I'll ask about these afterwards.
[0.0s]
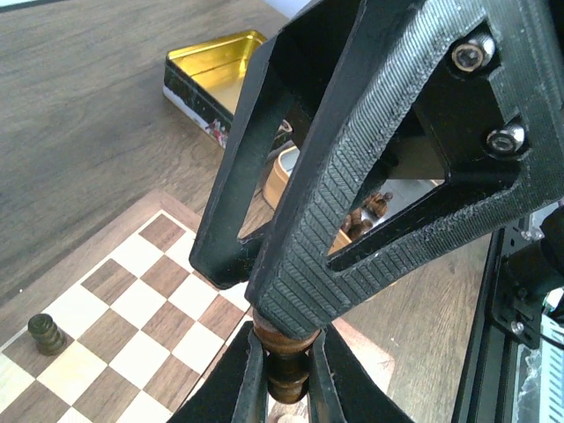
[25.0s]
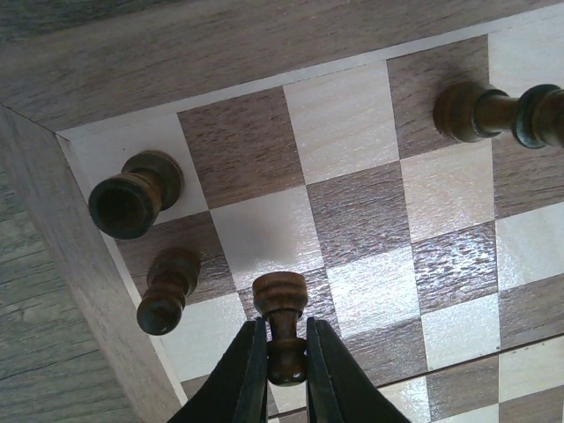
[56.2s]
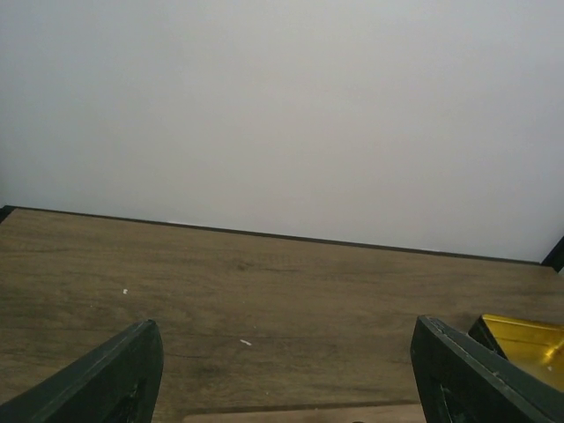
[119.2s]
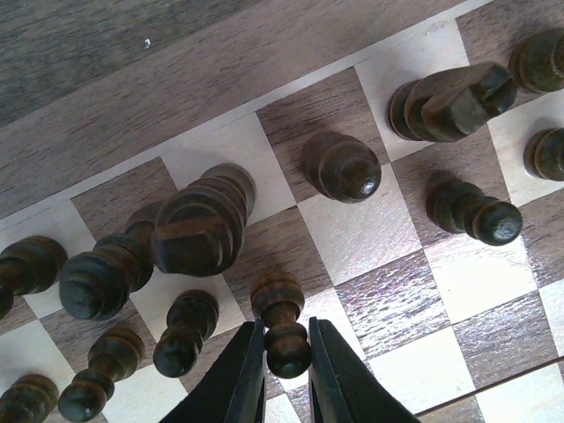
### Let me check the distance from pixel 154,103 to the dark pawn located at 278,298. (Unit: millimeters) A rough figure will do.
65

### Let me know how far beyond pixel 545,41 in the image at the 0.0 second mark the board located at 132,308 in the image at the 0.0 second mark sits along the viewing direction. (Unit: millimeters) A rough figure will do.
204

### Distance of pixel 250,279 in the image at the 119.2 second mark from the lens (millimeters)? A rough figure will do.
110

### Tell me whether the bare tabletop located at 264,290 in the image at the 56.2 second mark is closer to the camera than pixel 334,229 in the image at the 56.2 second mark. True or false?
True

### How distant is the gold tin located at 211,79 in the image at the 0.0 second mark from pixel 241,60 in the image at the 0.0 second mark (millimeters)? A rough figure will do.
70

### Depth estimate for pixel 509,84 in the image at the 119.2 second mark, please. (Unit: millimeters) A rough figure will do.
64

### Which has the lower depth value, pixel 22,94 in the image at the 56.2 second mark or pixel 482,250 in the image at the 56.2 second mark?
pixel 22,94 in the image at the 56.2 second mark

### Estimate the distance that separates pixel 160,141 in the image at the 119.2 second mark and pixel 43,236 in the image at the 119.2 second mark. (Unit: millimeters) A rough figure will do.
48

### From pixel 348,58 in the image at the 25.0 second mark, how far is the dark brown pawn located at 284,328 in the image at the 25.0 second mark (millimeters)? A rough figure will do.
76

